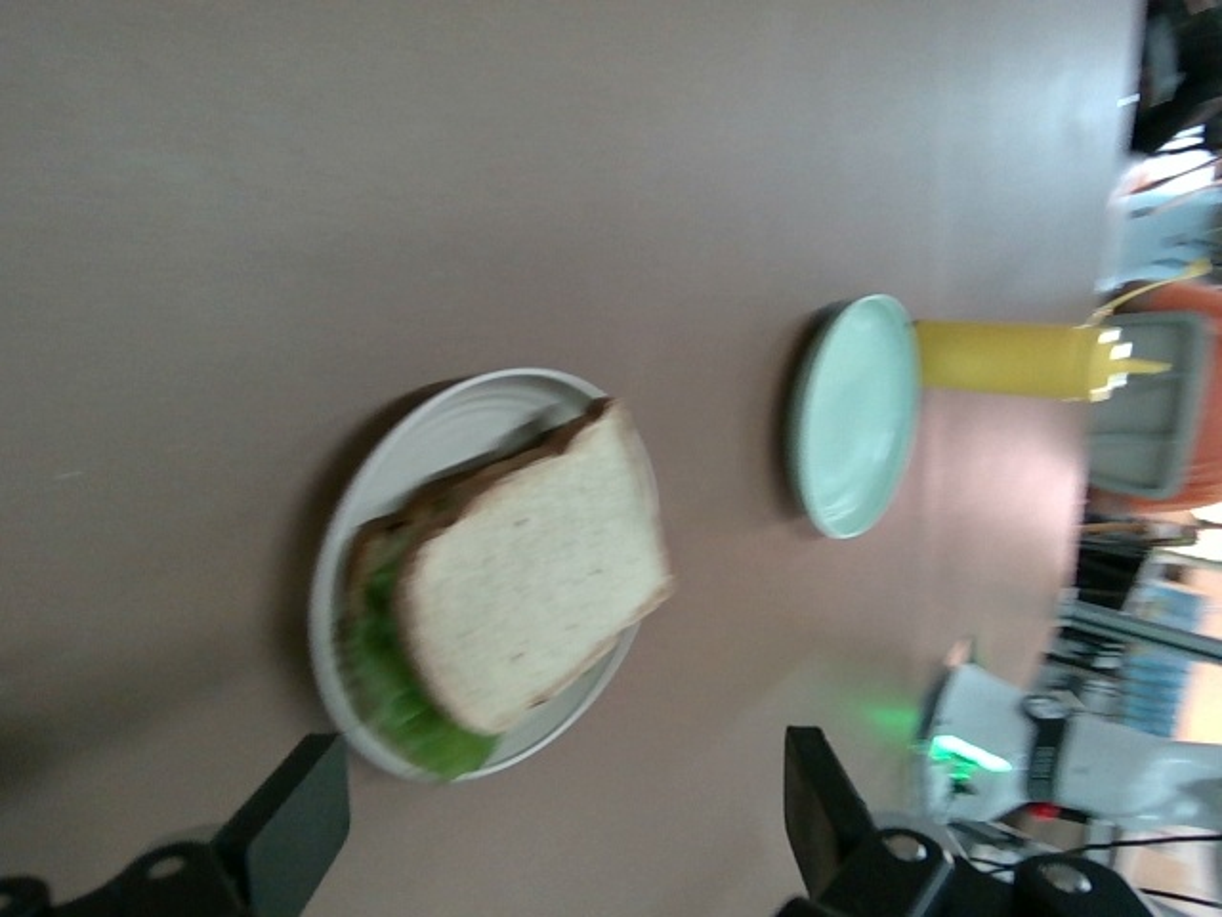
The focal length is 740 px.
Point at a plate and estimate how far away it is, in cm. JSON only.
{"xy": [854, 402], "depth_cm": 62.7}
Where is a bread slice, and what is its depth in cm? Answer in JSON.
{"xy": [541, 558], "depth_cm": 33.1}
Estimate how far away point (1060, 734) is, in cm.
85.5
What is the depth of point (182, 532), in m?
0.266
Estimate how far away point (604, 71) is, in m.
0.377
